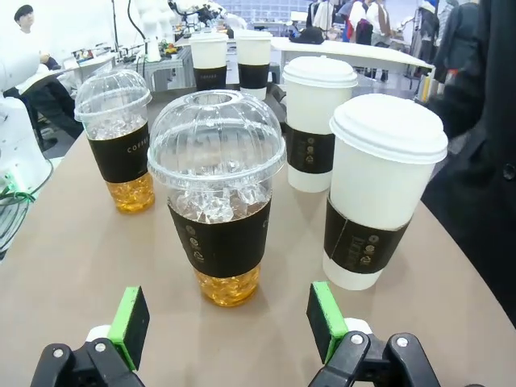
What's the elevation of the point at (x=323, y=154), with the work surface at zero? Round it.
It's 0.06 metres up.
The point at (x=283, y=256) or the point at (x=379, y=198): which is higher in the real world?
It's the point at (x=379, y=198).
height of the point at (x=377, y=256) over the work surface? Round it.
Its height is 0.05 metres.
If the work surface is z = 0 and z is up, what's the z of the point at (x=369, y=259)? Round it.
It's 0.05 metres up.
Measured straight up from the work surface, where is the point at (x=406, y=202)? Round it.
Its height is 0.11 metres.
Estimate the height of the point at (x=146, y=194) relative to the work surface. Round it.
It's 0.02 metres up.
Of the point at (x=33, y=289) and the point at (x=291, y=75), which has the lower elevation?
The point at (x=33, y=289) is lower.
